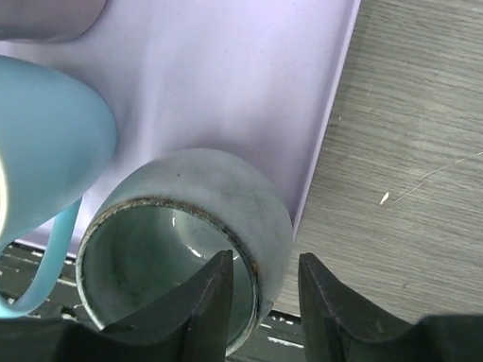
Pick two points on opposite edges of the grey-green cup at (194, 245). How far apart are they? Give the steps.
Physical size ≈ 8.6 cm
Edge pixels: (89, 224), (286, 265)
Apparent size = √((286 - 89)² + (265 - 224)²) = 201 px
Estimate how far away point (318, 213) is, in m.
0.227
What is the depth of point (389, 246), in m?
0.229
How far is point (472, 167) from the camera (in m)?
0.207
